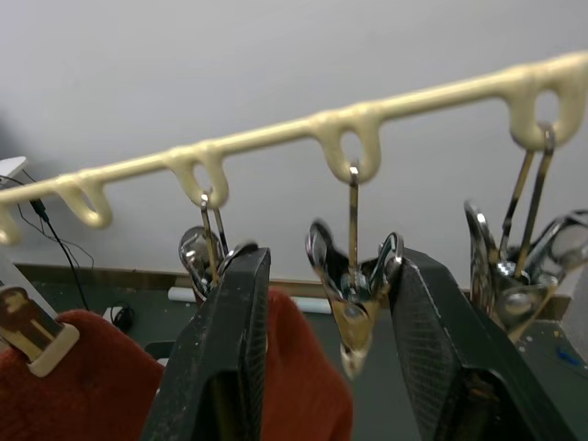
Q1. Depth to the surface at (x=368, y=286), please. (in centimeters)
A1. The depth is 9.7 cm.

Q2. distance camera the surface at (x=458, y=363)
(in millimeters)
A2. Looks like 60 mm.

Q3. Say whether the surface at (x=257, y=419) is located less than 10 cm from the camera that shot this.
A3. yes

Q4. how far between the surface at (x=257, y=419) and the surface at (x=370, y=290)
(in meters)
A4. It's about 0.043 m.

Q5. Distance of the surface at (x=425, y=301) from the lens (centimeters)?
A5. It's roughly 7.3 cm from the lens.

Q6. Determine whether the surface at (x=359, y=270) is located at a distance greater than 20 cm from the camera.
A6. no

